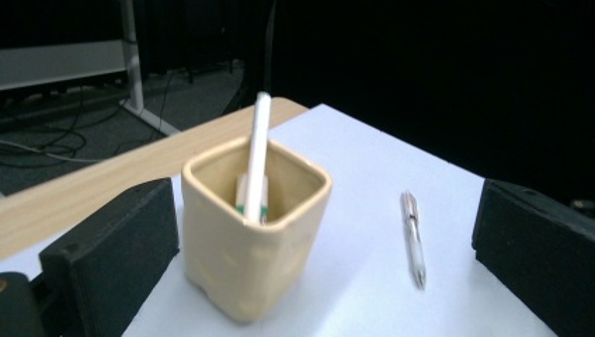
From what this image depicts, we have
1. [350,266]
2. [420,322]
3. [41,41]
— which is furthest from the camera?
[41,41]

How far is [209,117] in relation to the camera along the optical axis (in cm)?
183.4

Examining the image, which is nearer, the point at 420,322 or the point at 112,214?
the point at 112,214

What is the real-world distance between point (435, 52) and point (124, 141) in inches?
56.43

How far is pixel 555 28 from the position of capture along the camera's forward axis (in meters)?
0.921

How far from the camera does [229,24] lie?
238.6 cm

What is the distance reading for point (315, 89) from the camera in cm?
143.9

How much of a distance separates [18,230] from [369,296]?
326mm

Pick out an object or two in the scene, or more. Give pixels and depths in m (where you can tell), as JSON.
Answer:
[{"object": "white pen", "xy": [257, 159], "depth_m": 0.223}, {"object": "cup", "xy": [254, 235], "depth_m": 0.169}, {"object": "clear pen", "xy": [413, 236]}]

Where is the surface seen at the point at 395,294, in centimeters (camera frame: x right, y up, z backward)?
(9.1, -11.6, -27.9)

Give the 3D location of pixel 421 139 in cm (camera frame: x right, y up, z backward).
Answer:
(51.8, 11.6, -124.8)

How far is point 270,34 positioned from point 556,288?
1.455m

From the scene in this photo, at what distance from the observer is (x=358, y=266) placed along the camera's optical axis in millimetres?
298

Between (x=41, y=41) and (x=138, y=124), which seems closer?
(x=41, y=41)

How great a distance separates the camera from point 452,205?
411 millimetres

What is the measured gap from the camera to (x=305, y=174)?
0.229 m

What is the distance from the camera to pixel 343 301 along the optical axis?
0.864 ft

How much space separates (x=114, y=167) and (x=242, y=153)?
22.2cm
